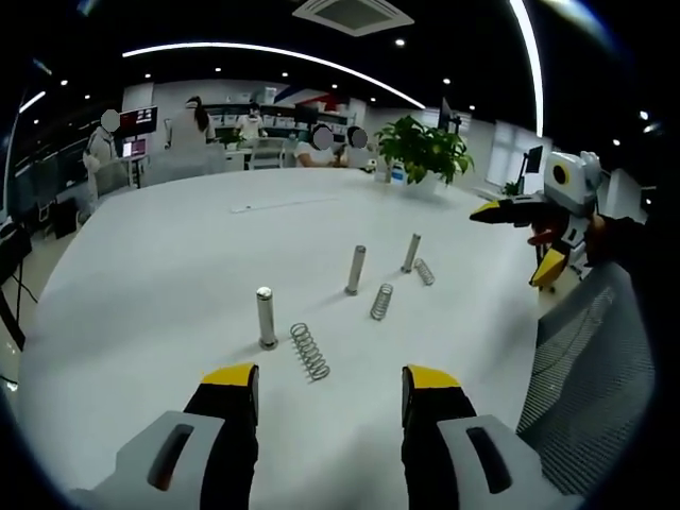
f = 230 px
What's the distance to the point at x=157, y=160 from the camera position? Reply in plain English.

Measured from the camera, the point at x=157, y=160 is 82.3 cm away.

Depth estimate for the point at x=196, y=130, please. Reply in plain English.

Measured from the camera, the point at x=196, y=130 is 164.1 cm away.

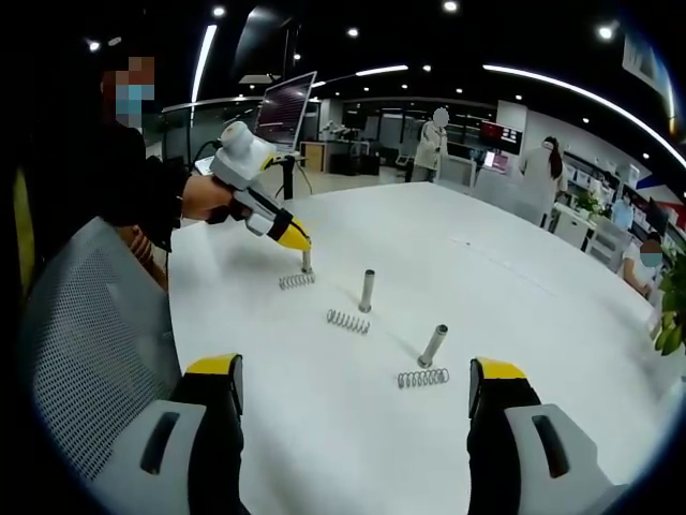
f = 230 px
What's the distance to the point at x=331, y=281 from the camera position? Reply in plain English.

Measured from the camera, the point at x=331, y=281 is 34.1 cm away.

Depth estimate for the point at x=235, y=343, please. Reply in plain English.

Measured from the camera, the point at x=235, y=343 is 22.2 cm away.

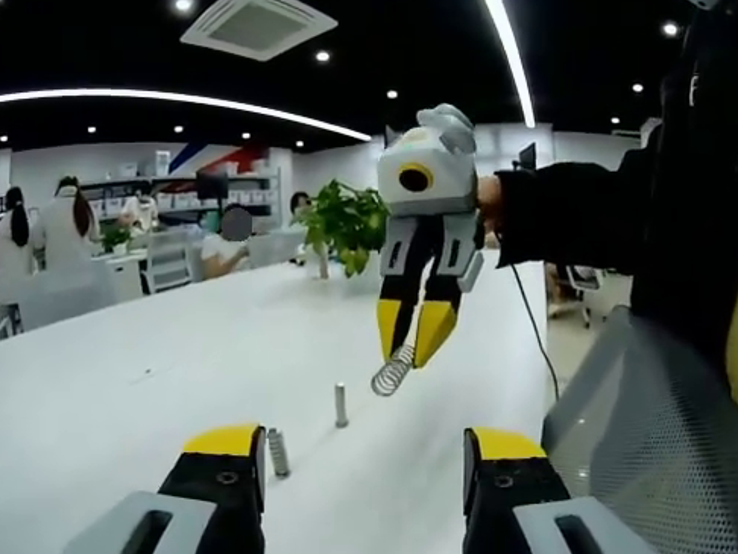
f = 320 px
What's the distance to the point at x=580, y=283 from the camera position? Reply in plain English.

Measured from the camera, the point at x=580, y=283 is 255.8 cm away.

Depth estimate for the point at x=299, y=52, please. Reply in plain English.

Measured from the camera, the point at x=299, y=52 is 296.3 cm away.

